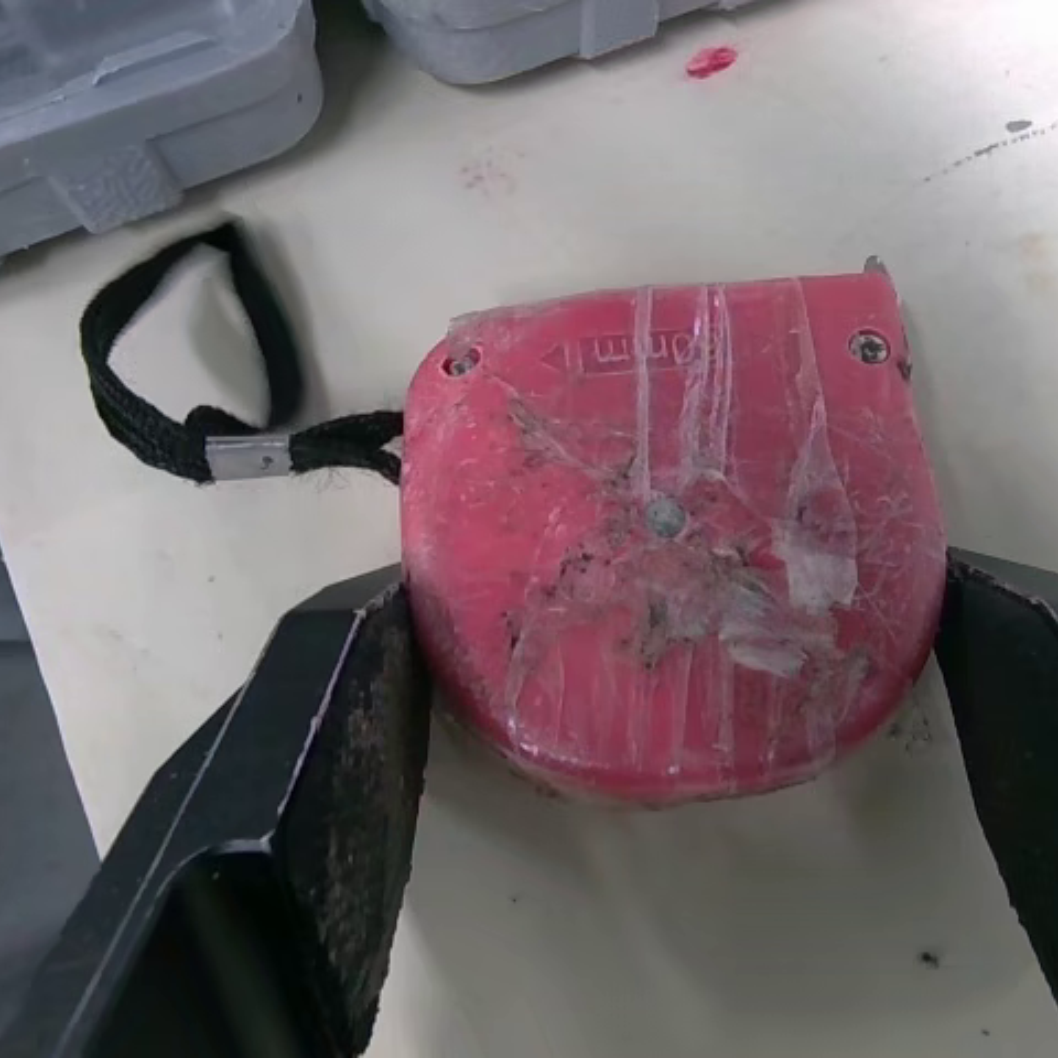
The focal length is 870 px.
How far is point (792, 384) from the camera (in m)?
0.096
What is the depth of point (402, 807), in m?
0.083
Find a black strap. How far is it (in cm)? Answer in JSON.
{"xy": [170, 446], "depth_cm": 10.6}
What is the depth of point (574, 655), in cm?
8.5
